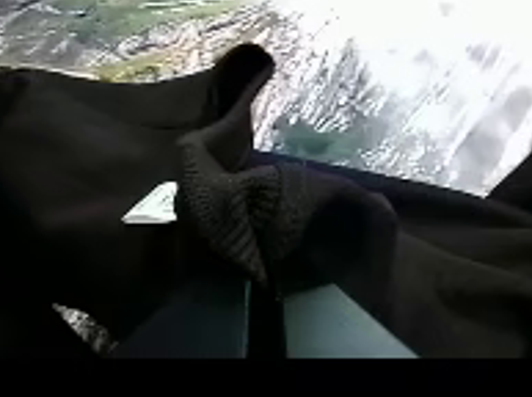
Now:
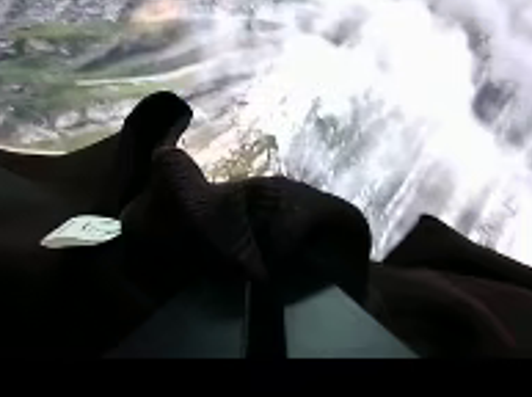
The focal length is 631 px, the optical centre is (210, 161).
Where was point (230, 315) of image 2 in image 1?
on the gripper
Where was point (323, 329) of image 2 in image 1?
on the gripper
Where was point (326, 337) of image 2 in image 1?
on the gripper
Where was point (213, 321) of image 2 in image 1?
on the gripper
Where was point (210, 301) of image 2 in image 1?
on the gripper
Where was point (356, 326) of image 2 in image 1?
on the gripper
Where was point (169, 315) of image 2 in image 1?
on the gripper
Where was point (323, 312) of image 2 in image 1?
on the gripper
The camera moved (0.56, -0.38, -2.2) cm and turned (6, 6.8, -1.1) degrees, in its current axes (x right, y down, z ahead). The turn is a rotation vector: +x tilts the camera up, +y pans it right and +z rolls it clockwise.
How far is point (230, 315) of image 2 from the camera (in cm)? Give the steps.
Match in image 1: it moves with the camera, so can't triangulate
Estimated depth ≈ 11.8 cm
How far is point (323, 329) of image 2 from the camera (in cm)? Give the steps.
Match in image 1: it moves with the camera, so can't triangulate
Estimated depth ≈ 11.2 cm
